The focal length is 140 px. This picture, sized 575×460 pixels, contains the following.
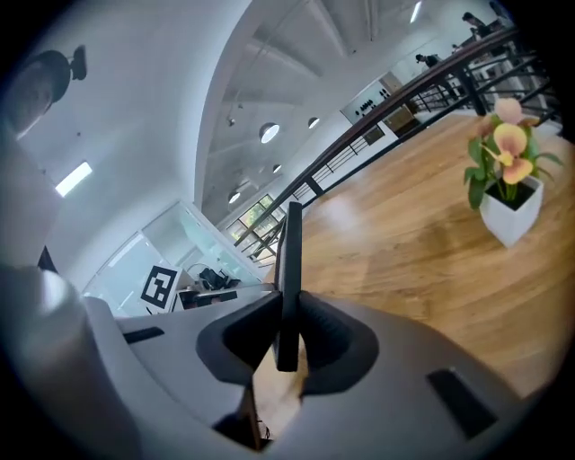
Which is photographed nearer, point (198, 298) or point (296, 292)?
point (296, 292)

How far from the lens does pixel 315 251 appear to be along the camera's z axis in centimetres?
42.1

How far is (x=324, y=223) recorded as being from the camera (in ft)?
1.77

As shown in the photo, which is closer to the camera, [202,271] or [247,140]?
[202,271]

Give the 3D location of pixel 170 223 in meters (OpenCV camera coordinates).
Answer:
(-2.452, -0.059, 2.235)

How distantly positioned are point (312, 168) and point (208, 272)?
13.851ft

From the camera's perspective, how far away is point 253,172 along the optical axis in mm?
5537

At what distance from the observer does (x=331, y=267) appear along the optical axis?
0.31 meters

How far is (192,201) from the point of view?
7.530 feet

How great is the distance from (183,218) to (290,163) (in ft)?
17.59

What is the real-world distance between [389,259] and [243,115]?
4263 mm

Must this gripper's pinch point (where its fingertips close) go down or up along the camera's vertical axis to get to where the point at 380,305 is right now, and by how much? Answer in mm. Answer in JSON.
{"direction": "down", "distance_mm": 60}

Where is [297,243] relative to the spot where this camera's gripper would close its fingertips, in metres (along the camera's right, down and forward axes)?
(0.014, -0.037, 0.011)

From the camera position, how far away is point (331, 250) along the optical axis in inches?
14.22

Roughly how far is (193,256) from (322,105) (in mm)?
7111

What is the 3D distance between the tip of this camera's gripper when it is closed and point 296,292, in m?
0.01

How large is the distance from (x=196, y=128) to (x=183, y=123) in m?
0.35

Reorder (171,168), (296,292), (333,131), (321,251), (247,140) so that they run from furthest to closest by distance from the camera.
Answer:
(333,131) → (247,140) → (171,168) → (321,251) → (296,292)

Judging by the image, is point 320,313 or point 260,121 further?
point 260,121

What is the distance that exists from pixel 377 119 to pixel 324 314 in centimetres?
95.4

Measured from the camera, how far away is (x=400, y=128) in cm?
343.0

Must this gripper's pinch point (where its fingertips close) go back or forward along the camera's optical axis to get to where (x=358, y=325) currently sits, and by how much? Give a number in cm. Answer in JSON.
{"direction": "back", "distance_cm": 5.3}

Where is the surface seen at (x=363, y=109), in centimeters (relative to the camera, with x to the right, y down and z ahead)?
(304.9, -488.8, 418.0)

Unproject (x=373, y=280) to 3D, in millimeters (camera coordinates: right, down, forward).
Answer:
(138, 91, 196)

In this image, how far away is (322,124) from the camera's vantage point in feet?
16.02

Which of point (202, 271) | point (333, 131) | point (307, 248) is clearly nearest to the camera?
point (307, 248)

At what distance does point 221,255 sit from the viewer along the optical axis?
276.0cm
